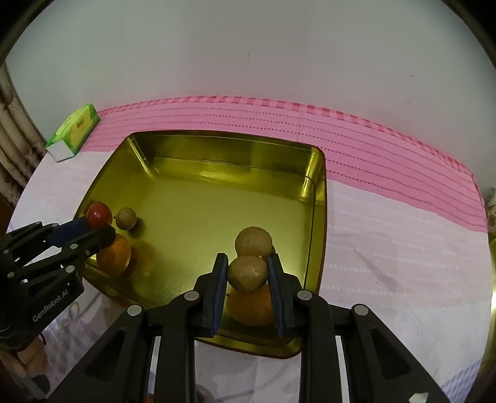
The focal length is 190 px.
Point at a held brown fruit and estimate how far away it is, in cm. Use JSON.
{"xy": [247, 273], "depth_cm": 10.5}
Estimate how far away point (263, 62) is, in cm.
23.8
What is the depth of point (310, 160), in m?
0.179
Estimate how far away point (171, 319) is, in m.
0.062
